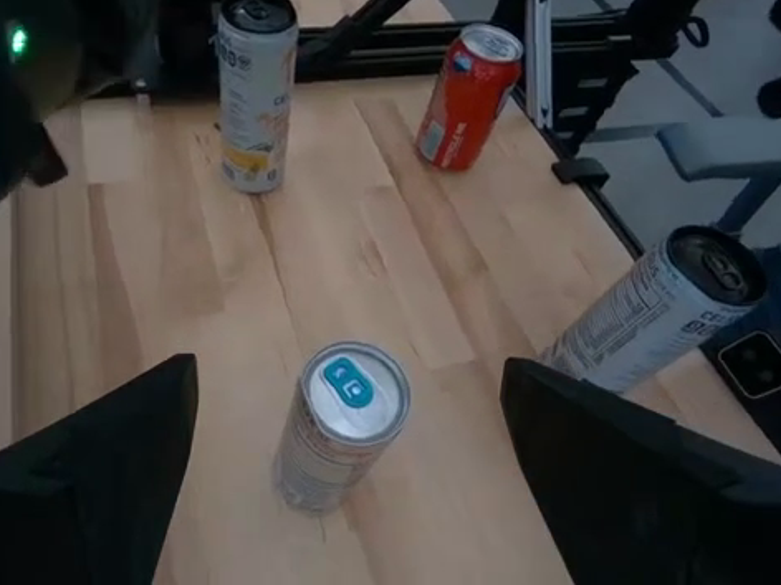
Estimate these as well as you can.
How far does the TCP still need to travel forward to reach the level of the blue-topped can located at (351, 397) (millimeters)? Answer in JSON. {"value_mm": 115}
